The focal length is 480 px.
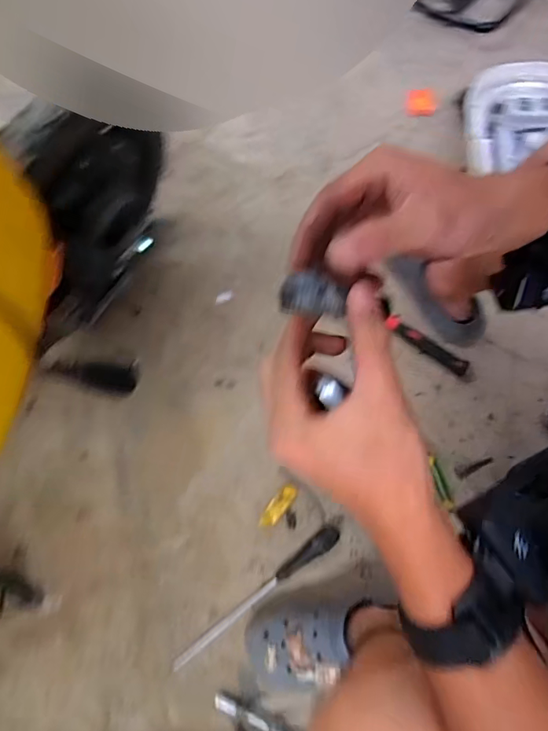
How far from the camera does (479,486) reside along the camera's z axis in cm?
71.6

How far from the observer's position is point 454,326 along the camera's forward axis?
0.768 meters

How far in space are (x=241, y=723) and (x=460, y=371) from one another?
608 mm

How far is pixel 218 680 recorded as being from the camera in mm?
690

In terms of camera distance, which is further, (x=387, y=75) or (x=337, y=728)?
(x=387, y=75)

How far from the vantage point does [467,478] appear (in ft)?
2.355

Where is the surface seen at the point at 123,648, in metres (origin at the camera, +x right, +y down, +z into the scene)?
(-0.210, 0.416, 0.730)

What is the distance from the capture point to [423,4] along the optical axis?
1046mm

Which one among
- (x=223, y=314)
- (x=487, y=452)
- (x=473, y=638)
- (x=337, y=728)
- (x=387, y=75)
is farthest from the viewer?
(x=387, y=75)

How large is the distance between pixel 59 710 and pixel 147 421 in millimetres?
419

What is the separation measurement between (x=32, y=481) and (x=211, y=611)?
0.338 metres

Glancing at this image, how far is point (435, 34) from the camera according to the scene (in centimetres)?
99.3

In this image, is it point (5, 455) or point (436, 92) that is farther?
point (436, 92)

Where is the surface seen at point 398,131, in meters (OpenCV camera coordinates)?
(0.262, -0.473, 0.950)

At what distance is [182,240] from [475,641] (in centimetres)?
84.9

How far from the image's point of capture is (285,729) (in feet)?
2.129

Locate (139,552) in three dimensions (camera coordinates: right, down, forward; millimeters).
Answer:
(-196, 290, 769)

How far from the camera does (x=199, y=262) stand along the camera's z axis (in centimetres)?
91.2

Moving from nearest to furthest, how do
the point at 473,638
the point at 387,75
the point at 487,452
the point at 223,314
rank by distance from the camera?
the point at 473,638
the point at 487,452
the point at 223,314
the point at 387,75

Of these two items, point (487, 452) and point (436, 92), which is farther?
point (436, 92)

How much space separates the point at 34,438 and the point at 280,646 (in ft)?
1.589

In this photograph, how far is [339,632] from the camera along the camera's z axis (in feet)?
2.039

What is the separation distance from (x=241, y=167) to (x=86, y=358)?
477 mm
